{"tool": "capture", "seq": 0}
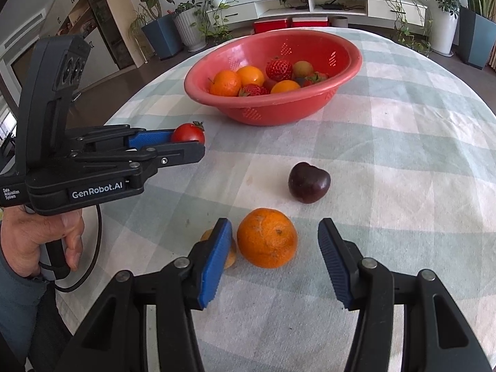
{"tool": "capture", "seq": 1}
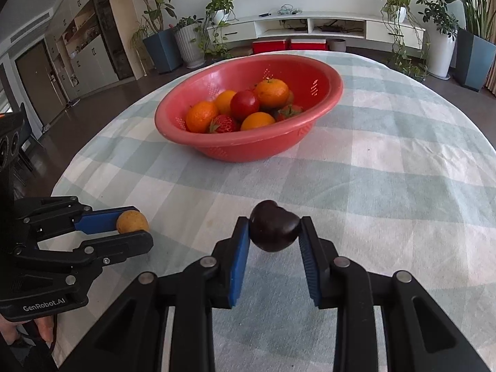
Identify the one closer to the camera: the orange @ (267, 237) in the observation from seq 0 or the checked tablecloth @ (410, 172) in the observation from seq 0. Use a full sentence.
Out of the orange @ (267, 237) in the observation from seq 0 and the checked tablecloth @ (410, 172) in the observation from seq 0, closest to the camera is the orange.
